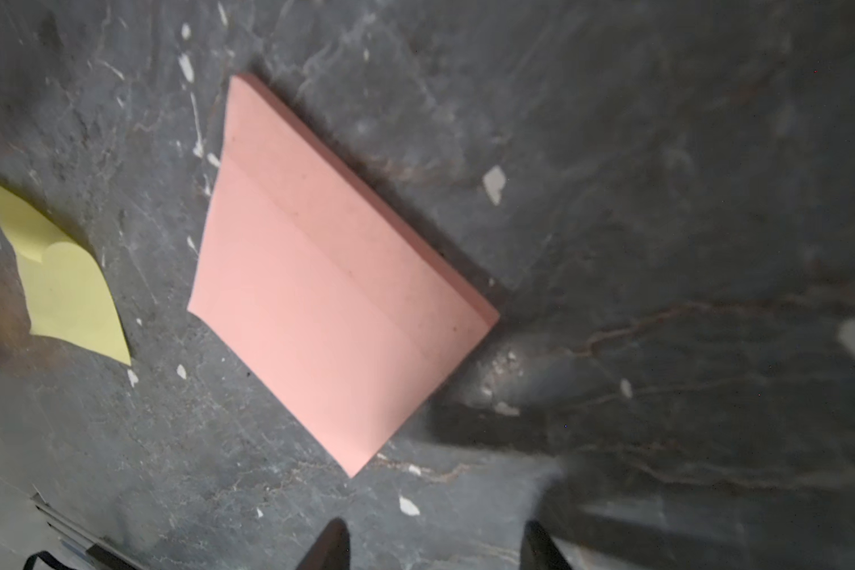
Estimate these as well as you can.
If the thin pink page located at (328, 296) and the creased yellow page located at (70, 302) were towed in a line straight toward the camera, would the creased yellow page located at (70, 302) be in front?
Answer: no
If the picture were mirrored vertically, on which side of the creased yellow page located at (70, 302) would the thin pink page located at (328, 296) show up, right or left?
Answer: right
Which way would a fan aimed from the creased yellow page located at (70, 302) at the thin pink page located at (328, 296) push the air, left or right as seen by the camera?
Answer: right
If the camera focused exactly on the creased yellow page located at (70, 302), would the thin pink page located at (328, 296) be blurred because it lies behind the focus or in front of the focus?
Answer: in front of the focus
